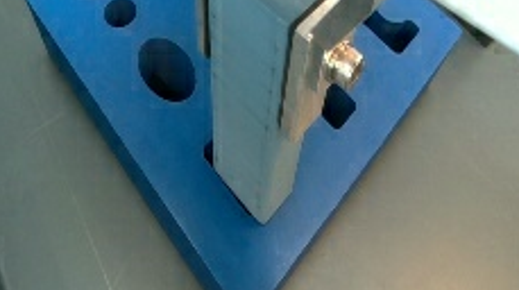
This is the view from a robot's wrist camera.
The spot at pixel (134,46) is 4.9 cm above the table.
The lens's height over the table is 22.4 cm.
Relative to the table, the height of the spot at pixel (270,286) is 4.8 cm.
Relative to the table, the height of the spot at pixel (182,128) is 4.9 cm.
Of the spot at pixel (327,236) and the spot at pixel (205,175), the spot at pixel (205,175) is higher.
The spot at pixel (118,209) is 0.0 cm above the table.
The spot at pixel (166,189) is 4.8 cm above the table.
